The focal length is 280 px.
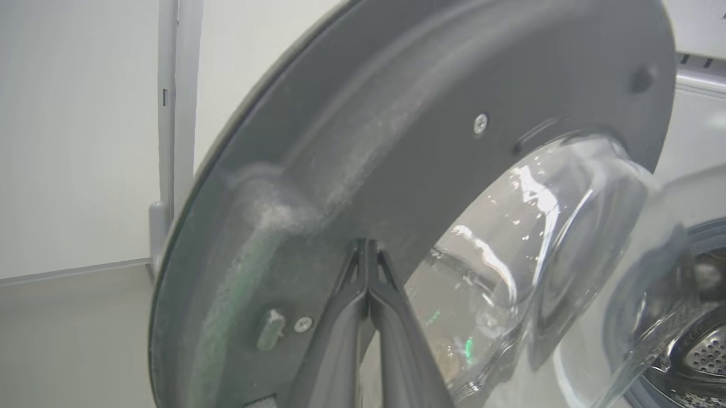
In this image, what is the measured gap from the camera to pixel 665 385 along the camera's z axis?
320 millimetres

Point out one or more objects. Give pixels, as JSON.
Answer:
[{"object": "washing machine door", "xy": [397, 113]}]

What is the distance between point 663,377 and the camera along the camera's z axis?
12.76 inches
